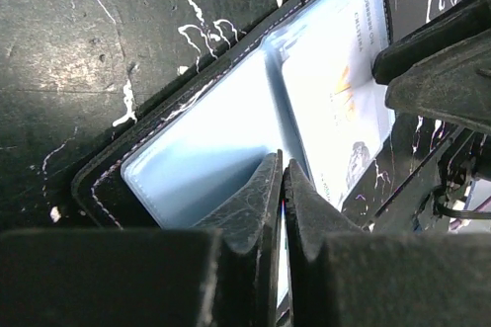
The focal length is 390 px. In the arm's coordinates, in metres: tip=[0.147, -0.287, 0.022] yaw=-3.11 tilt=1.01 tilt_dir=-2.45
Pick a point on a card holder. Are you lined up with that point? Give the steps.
Card holder: at (233, 115)
Where the gripper would land if lowered straight down: (264, 160)
Gap right in the image ≈ -0.021 m
Gap up in the image ≈ 0.026 m
Image right, in the arm's axes = (cos(yaw), sin(yaw)) = (cos(-3.11), sin(-3.11)) = (-1.000, -0.032)
Image up, in the arm's axes = (-sin(yaw), cos(yaw)) = (0.032, -1.000)
Move = gap right × image right + gap up × image up = -0.021 × (-1.000, -0.032) + 0.026 × (0.032, -1.000) = (0.022, -0.025) m
New position = tip + move = (0.147, -0.287) + (0.022, -0.025) = (0.169, -0.312) m
Length of the move = √(0.022² + (-0.025)²) = 0.033 m
Lined up (within 0.02 m)? 0.033 ≥ 0.02, so no
